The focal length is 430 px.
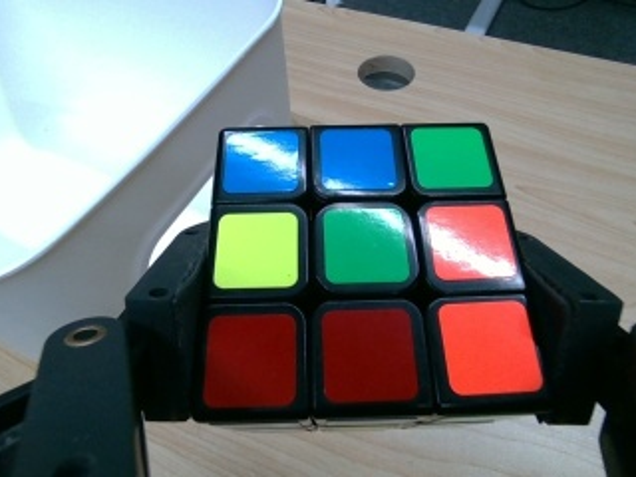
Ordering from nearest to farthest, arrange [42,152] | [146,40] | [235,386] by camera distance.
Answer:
[235,386] → [146,40] → [42,152]

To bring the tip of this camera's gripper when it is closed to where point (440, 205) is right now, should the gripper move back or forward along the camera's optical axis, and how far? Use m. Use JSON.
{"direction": "back", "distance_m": 0.029}

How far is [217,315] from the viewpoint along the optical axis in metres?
0.074

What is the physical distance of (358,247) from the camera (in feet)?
0.259

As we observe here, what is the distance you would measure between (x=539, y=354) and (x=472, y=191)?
0.104ft

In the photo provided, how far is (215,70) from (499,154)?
21.1 centimetres

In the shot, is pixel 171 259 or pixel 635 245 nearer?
pixel 171 259

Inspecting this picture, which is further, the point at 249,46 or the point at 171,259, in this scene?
the point at 249,46

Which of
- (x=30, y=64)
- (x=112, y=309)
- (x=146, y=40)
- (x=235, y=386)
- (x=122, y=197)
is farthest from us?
(x=30, y=64)

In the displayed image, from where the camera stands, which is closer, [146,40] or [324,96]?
[146,40]

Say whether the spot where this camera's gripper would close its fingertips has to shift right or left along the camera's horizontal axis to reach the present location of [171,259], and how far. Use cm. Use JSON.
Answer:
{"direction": "left", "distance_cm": 3.6}

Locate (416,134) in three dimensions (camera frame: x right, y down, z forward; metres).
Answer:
(0.020, -0.022, 0.090)

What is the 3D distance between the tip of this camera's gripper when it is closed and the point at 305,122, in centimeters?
25.9

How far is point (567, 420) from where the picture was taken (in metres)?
0.074

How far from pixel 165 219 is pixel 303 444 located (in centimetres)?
13.7

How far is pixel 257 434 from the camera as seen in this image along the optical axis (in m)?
0.223

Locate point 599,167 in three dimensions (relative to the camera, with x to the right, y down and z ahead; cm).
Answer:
(20.2, -5.1, 30.9)

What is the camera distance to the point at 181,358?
6.9 cm

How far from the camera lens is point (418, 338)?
71 millimetres

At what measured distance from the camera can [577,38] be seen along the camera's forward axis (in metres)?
1.462

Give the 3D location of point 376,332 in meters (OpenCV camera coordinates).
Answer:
(0.010, 0.016, 0.072)

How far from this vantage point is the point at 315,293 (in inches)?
3.04

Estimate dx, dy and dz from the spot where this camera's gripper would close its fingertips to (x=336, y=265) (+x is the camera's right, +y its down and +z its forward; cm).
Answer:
(-0.5, -0.2, -3.5)

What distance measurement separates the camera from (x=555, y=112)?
0.343 meters

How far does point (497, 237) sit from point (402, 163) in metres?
0.023
